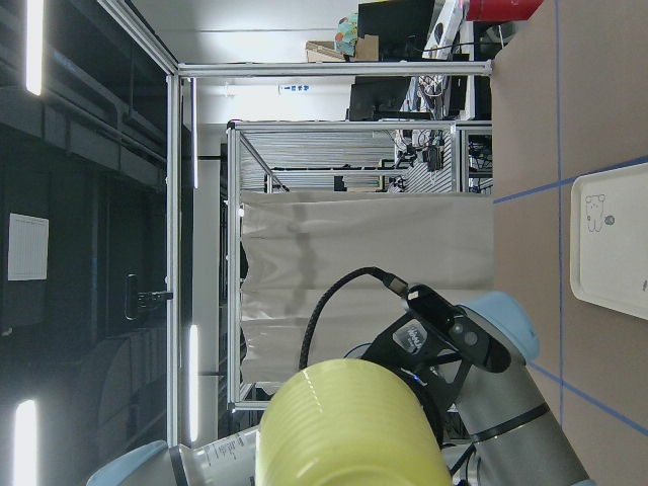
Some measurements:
Say the depth of the surface at column 483, row 286. (in centimetres) Reply in plain English.
=> The camera is 188.0 centimeters from the surface at column 483, row 286.
What's the depth to the surface at column 561, row 154 (centimetres)? Reply in plain English.
=> Around 93.1 centimeters.
distance the surface at column 615, row 280 and the surface at column 483, row 286
(in centimetres) Reply in plain English.
=> Estimated: 114.8 centimeters.
